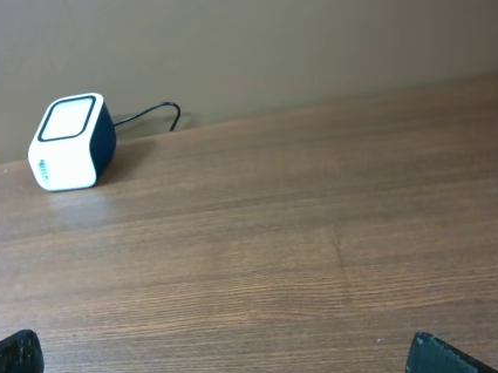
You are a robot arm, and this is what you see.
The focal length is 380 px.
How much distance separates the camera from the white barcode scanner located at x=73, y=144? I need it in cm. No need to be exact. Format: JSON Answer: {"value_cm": 47}
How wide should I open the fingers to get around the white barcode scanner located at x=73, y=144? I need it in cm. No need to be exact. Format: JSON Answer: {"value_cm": 11}
